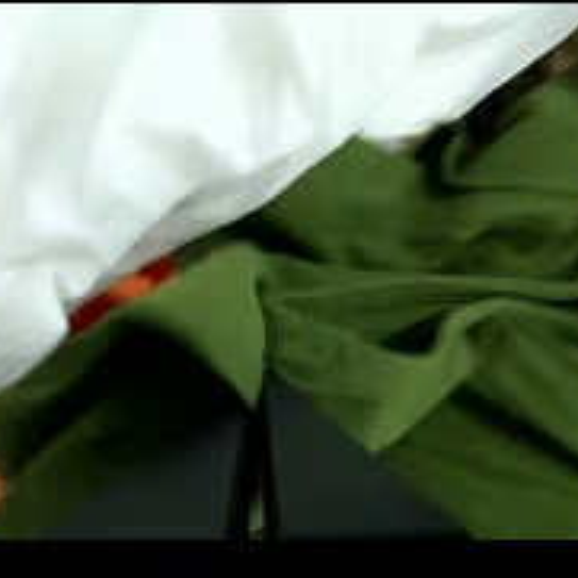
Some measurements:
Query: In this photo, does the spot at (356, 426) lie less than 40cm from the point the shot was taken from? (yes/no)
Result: yes
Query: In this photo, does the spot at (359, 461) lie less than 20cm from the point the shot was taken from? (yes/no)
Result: yes
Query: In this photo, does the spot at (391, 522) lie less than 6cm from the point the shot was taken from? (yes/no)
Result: no
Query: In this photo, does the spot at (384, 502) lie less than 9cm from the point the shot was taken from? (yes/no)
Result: no
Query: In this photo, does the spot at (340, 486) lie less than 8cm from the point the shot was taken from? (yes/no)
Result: no
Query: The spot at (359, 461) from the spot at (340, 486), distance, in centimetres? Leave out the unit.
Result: 0.9
